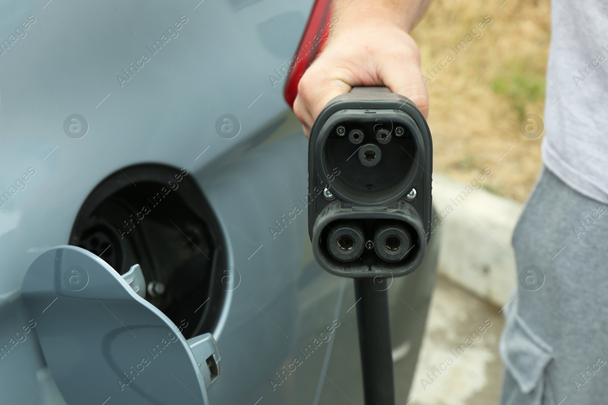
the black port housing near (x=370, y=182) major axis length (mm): 115
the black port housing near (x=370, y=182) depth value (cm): 53
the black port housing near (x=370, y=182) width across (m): 0.07
